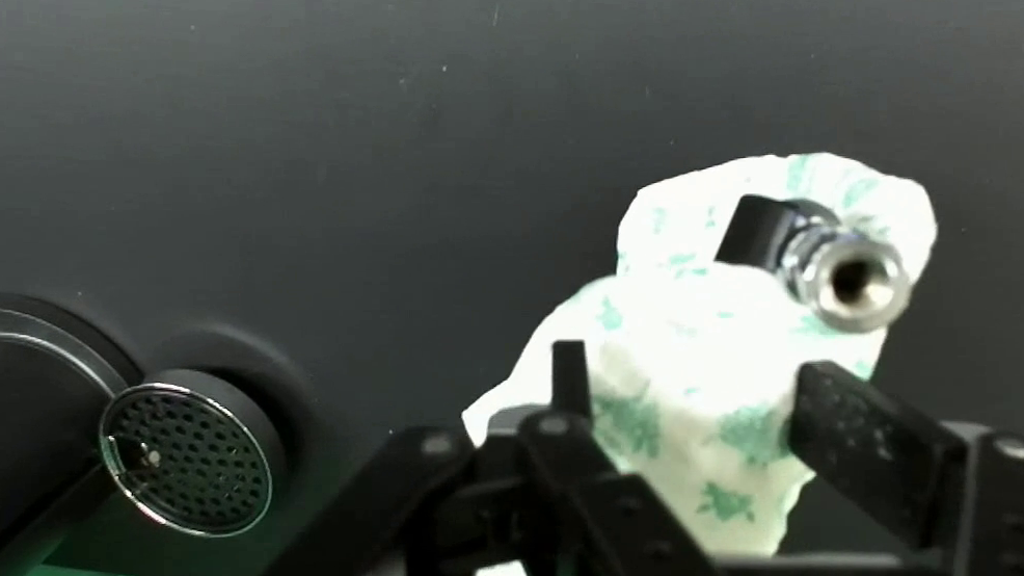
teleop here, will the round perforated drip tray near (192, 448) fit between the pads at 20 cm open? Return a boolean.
true

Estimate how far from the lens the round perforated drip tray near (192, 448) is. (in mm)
approx. 369 mm

